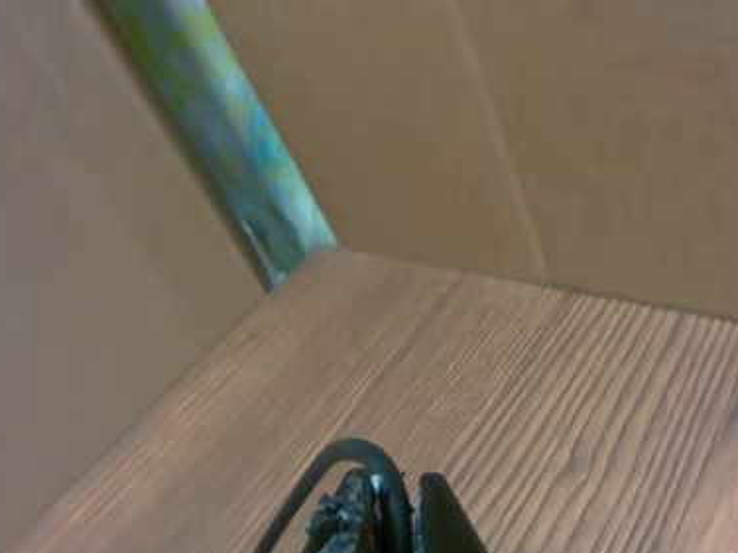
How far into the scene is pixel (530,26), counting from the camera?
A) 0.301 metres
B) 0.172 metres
A
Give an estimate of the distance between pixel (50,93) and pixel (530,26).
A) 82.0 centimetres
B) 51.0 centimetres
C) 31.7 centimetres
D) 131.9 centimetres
C
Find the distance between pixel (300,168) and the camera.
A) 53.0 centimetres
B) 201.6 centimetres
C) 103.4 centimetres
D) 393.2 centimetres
A
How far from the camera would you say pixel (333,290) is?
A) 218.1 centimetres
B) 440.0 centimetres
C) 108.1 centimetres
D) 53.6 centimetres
D
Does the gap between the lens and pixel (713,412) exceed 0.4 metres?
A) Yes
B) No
B
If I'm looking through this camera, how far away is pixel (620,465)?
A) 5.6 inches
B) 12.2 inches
B
